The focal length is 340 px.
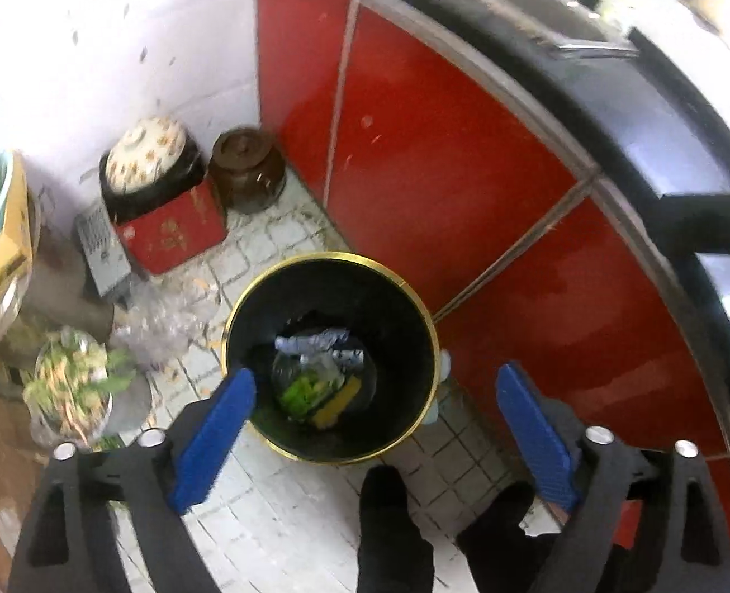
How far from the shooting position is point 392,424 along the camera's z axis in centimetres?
40.5

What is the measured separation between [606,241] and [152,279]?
100.1 cm

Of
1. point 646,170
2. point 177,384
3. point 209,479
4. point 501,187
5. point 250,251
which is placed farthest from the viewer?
point 250,251

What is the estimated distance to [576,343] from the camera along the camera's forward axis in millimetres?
381

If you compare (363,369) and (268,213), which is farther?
(268,213)

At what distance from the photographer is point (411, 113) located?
408 millimetres

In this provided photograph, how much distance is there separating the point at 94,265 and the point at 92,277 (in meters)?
0.03

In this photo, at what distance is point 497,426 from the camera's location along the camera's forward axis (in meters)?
0.72

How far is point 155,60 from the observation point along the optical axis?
0.54 m

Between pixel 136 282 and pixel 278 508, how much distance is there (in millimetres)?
664

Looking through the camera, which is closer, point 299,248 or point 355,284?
point 355,284

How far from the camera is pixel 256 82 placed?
78.7 centimetres

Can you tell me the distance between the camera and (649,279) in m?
0.24

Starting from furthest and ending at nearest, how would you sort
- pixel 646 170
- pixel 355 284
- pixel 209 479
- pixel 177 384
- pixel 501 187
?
pixel 177 384 > pixel 355 284 > pixel 501 187 > pixel 646 170 > pixel 209 479

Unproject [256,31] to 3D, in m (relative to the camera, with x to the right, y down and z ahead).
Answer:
(-0.272, -0.640, 0.621)

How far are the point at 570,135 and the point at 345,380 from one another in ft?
1.46

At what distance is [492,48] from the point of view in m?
0.22

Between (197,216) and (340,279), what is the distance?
50.1cm

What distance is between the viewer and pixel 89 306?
2.141 ft

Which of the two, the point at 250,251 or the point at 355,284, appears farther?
the point at 250,251

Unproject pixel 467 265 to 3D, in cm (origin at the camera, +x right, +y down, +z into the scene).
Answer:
(15.3, -4.6, 49.7)

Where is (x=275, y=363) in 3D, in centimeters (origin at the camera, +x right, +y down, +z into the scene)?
(-14.7, 11.1, 54.8)

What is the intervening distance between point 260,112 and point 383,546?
3.689 feet
